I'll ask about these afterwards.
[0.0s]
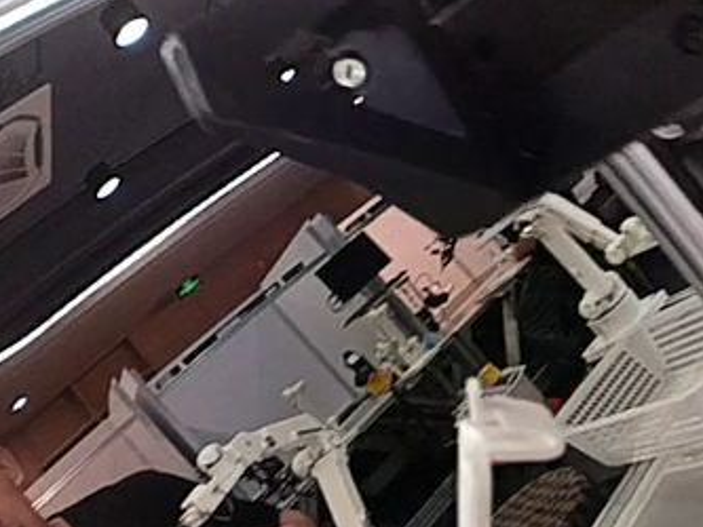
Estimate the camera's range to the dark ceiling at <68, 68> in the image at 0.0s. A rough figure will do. ~10 ft
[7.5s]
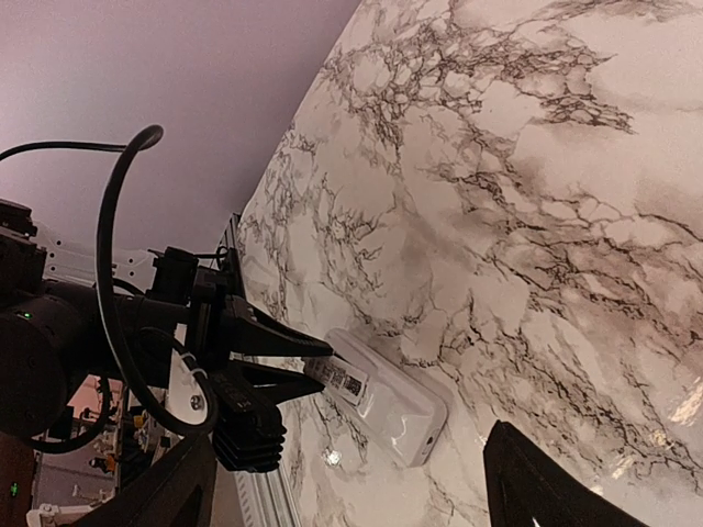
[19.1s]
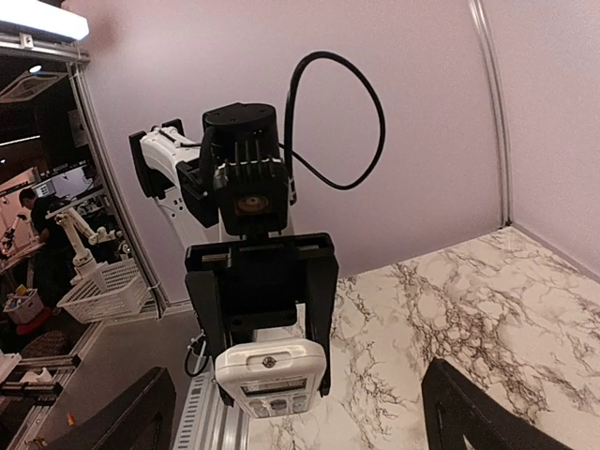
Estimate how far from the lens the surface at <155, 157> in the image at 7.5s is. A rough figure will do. ~2 ft
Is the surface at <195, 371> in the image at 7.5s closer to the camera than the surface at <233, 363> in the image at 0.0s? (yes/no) yes
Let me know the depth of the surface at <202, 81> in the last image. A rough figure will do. ~2 ft
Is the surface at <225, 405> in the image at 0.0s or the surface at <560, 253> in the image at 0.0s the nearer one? the surface at <560, 253> in the image at 0.0s
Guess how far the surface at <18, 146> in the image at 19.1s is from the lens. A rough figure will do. ~10 ft
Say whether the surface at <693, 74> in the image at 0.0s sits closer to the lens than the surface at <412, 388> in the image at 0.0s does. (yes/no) yes
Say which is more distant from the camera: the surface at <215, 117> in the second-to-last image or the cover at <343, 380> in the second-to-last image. the surface at <215, 117> in the second-to-last image
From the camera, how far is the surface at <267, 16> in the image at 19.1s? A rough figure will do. ~2 ft
